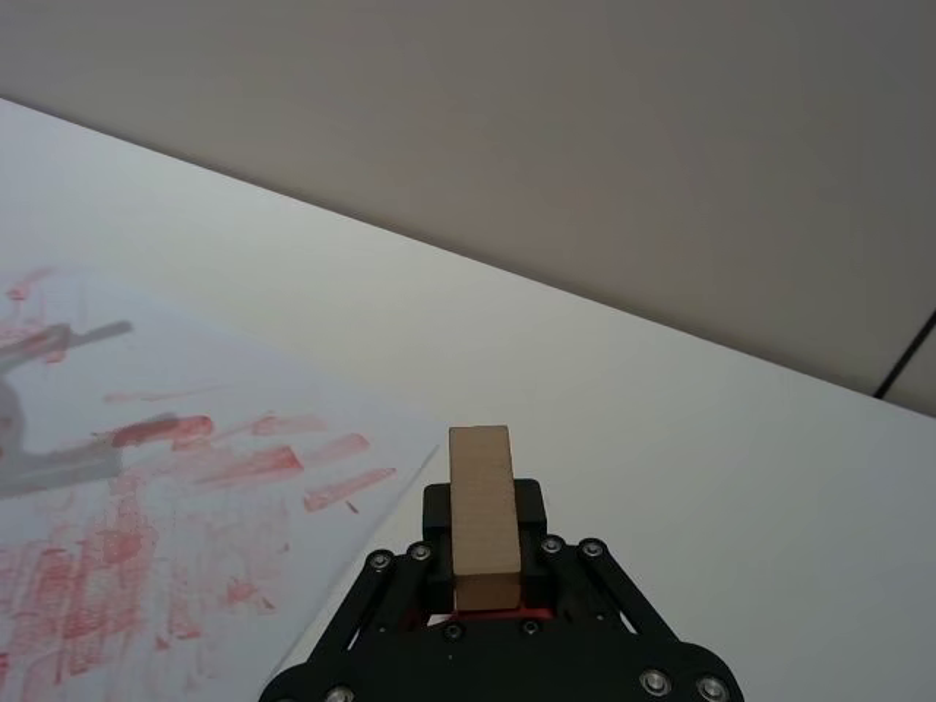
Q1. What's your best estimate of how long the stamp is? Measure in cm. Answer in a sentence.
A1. The object referred to as the stamp is roughly 4.8 cm long.

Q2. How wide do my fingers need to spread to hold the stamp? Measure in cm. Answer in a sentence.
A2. The stamp has a width of 1.7 cm.

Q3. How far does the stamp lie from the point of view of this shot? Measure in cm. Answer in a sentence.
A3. The stamp sits 14.9 cm from the camera.

